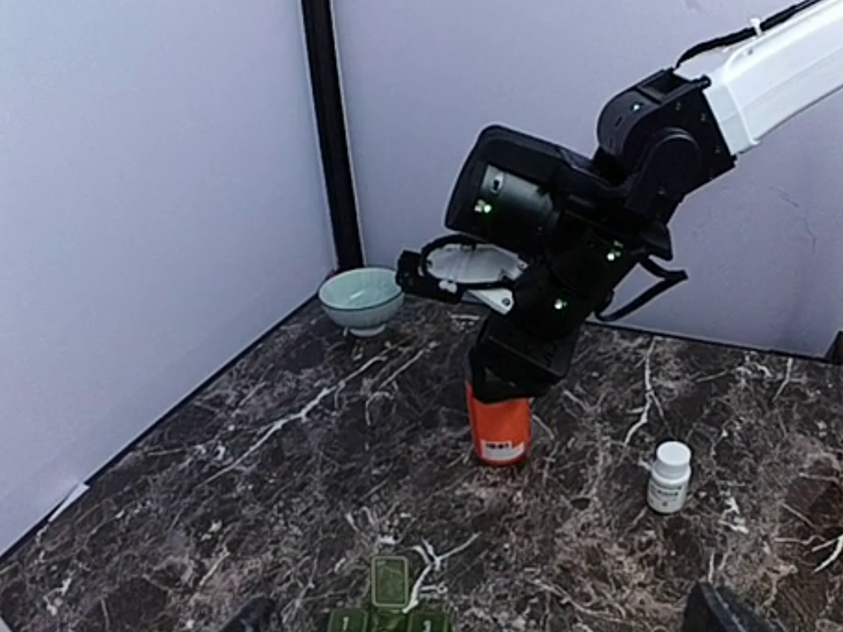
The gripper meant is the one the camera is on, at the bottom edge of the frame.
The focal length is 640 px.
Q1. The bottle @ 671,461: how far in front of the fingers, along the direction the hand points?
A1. 327 mm.

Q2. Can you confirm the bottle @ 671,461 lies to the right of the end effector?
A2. Yep.

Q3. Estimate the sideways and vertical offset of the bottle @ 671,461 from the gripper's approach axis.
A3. Right 152 mm; down 234 mm.

